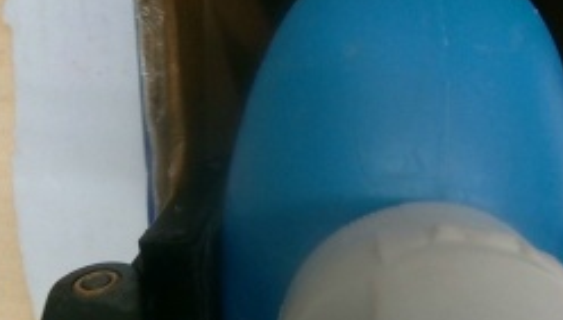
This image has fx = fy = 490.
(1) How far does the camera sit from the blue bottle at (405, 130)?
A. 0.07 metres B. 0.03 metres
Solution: A
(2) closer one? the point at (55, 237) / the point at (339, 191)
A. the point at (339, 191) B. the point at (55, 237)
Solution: A
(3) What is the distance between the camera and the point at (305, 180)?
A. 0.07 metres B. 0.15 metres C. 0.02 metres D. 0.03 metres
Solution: A
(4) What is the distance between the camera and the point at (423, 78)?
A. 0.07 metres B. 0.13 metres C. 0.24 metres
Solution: A
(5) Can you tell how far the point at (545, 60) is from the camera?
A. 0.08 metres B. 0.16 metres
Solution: A
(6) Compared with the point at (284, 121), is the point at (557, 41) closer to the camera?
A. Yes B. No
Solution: B
